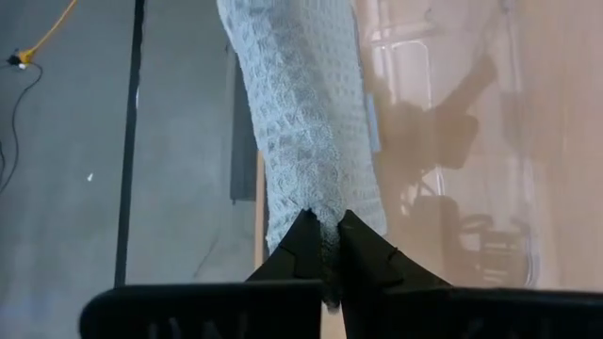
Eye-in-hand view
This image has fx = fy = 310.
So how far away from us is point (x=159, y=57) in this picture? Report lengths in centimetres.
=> 157.4 centimetres
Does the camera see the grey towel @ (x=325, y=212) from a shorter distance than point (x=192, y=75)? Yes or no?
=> Yes
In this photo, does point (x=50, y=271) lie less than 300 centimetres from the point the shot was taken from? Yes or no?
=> Yes
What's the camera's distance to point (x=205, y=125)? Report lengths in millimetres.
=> 1409 millimetres
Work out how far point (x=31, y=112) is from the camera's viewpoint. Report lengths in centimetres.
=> 195.0 centimetres
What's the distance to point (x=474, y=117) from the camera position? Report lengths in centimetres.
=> 19.5 centimetres
